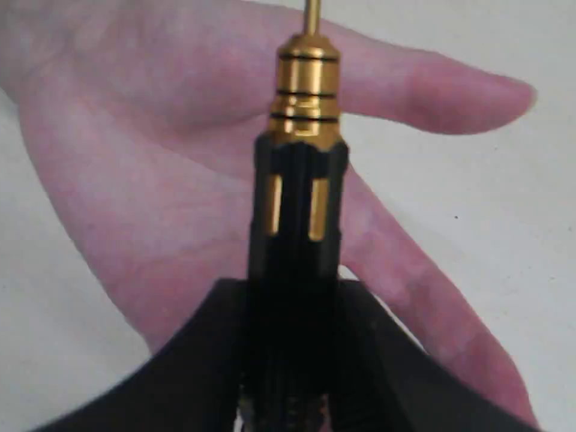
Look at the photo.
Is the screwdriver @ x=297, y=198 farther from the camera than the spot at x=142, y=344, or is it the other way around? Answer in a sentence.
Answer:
The spot at x=142, y=344 is deeper.
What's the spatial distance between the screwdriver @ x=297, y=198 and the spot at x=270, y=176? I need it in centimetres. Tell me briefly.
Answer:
roughly 0.7 centimetres
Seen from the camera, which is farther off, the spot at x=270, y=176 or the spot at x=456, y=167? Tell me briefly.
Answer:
Farther: the spot at x=456, y=167
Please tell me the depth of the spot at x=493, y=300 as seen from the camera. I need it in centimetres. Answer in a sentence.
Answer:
It's 27.7 centimetres away.
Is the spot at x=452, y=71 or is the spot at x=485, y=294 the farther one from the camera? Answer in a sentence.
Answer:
The spot at x=485, y=294 is deeper.
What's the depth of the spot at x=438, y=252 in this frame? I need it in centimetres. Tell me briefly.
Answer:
Somewhere near 27.7 centimetres.
